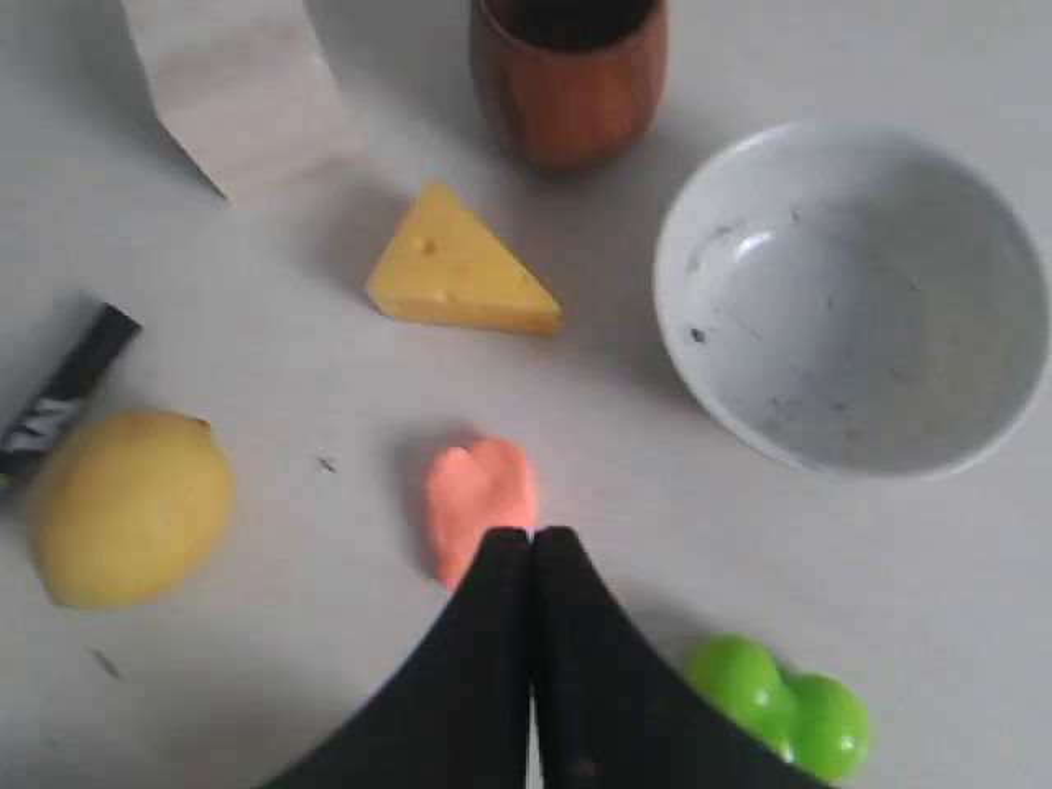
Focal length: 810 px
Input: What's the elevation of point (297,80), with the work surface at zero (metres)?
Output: About 0.061m
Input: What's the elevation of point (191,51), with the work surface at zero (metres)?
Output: About 0.068m
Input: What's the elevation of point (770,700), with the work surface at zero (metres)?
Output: About 0.028m
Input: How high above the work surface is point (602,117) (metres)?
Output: About 0.052m
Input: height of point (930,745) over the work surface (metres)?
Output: About 0.000m
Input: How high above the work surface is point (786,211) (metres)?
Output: About 0.017m
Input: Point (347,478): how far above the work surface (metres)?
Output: About 0.000m
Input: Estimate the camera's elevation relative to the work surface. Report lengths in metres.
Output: About 0.315m
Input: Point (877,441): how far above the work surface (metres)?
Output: About 0.028m
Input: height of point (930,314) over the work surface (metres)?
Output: About 0.025m
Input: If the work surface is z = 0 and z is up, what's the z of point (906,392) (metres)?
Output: About 0.019m
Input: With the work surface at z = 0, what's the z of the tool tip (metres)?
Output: About 0.191m
